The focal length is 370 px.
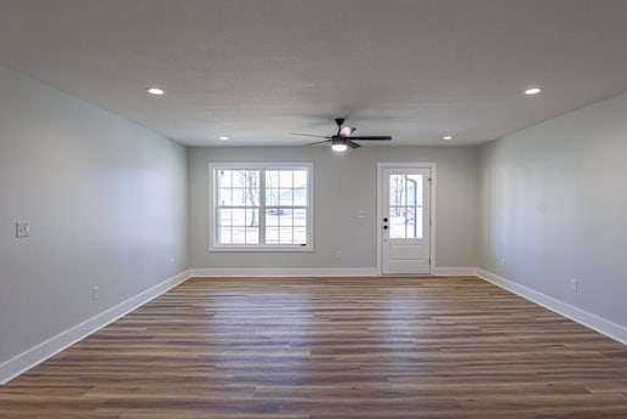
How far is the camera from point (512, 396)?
2531 mm

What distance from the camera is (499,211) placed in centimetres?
601

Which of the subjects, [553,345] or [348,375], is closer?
[348,375]

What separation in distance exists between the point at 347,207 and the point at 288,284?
1.80m

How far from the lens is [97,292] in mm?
4021

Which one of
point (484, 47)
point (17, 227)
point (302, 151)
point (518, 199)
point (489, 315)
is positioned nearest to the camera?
point (484, 47)

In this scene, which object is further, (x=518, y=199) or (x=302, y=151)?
(x=302, y=151)

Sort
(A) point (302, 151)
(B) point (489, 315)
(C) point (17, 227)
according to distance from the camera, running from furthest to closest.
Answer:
(A) point (302, 151) → (B) point (489, 315) → (C) point (17, 227)

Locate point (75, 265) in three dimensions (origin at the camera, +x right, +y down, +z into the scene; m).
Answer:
(-2.31, 0.54, 3.65)

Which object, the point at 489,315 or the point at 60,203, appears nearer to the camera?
the point at 60,203

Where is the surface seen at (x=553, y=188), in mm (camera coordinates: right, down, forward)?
(3012, -258, 4565)

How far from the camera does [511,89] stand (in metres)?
3.36

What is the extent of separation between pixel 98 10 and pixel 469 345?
3.83 m

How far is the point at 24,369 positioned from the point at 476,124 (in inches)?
214

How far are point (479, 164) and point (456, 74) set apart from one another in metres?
4.21

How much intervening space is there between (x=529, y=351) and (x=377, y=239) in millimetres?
3650

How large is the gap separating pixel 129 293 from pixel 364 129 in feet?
12.5

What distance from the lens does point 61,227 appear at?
3.44m

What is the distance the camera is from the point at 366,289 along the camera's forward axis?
5.78 meters

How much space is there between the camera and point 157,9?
2008mm

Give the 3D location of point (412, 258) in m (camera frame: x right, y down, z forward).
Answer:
(1.86, 0.90, 6.83)

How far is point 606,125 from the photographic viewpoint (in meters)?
3.71

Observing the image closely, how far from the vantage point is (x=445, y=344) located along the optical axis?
3.50m
